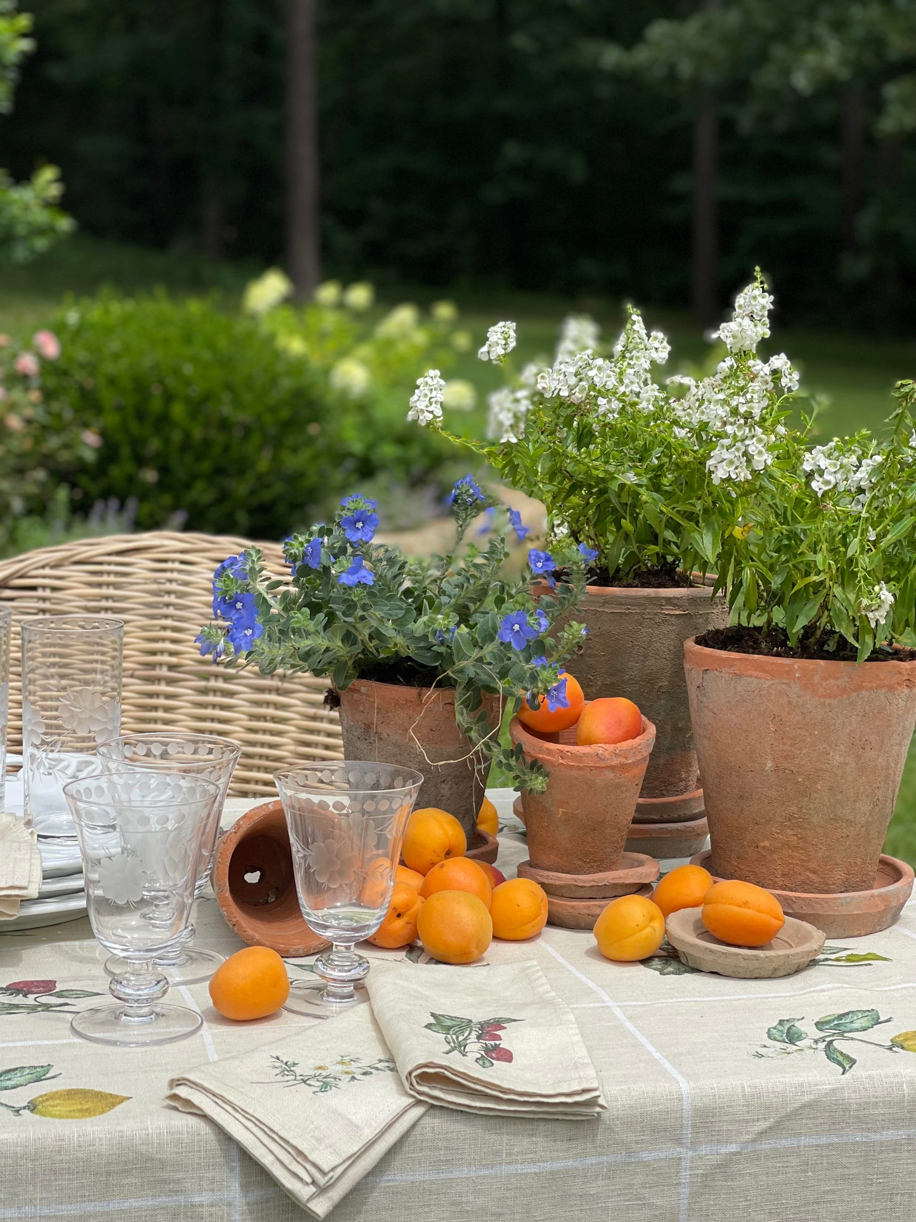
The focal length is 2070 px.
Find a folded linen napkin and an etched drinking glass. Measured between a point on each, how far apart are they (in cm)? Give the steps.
Folded linen napkin: pixel (483, 1039), depth ≈ 119.2 cm
Etched drinking glass: pixel (139, 892), depth ≈ 121.0 cm
Difference across the image ≈ 21.7 cm
Depth difference = 121.0 - 119.2 = 1.8 cm
Total distance = √(difference across the image² + depth difference²) = √(21.7² + 1.8²) = 21.8 cm
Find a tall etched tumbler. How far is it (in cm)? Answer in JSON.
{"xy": [66, 708], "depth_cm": 144.8}
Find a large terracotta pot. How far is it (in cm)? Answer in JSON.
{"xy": [650, 678], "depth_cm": 154.3}
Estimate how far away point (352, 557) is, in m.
1.38
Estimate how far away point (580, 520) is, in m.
1.57
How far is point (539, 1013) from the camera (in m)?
1.23
